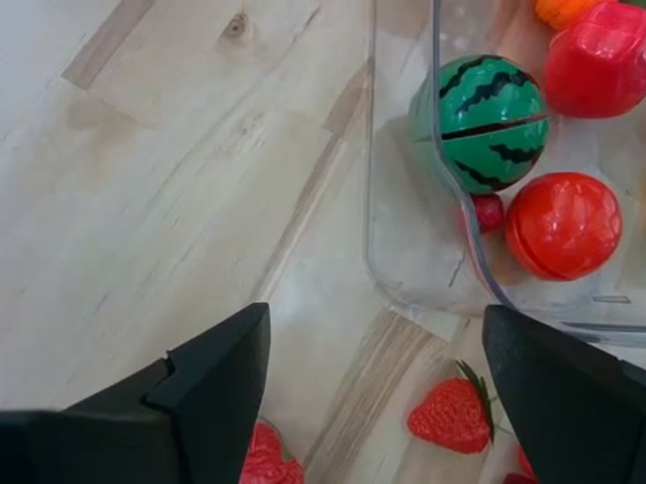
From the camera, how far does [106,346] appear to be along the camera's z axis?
0.600 ft

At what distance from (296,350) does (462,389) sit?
7.8cm

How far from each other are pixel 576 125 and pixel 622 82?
50 mm

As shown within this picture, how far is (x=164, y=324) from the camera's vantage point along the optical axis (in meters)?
0.189

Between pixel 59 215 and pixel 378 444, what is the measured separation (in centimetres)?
17.5

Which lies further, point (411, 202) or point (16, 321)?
point (411, 202)

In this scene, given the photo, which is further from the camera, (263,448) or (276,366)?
(276,366)

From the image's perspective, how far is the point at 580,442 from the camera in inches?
2.72

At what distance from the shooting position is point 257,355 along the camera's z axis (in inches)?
3.69

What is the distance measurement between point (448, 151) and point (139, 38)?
151 millimetres

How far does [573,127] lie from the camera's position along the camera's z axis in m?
0.263

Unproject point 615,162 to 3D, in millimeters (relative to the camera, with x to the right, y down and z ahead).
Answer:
(186, -51, 268)

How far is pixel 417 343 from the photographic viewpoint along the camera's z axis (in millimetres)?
216

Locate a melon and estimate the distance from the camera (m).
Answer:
[481, 121], 0.181 m

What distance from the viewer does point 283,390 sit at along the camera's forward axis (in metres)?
0.197

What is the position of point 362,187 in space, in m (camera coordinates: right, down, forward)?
(0.020, -0.028, 0.222)

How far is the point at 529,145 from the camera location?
185 millimetres
